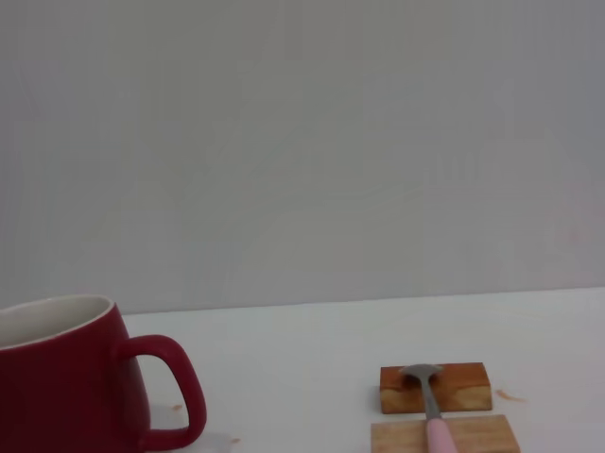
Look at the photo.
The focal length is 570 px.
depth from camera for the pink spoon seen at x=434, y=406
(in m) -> The depth is 0.284 m.
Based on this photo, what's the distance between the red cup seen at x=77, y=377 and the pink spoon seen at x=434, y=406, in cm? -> I'd say 17.3 cm.
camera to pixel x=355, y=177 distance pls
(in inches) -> Roughly 19.8 in.
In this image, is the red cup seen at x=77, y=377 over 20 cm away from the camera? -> Yep
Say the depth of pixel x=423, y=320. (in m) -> 0.471 m.
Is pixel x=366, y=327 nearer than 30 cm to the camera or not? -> Nope
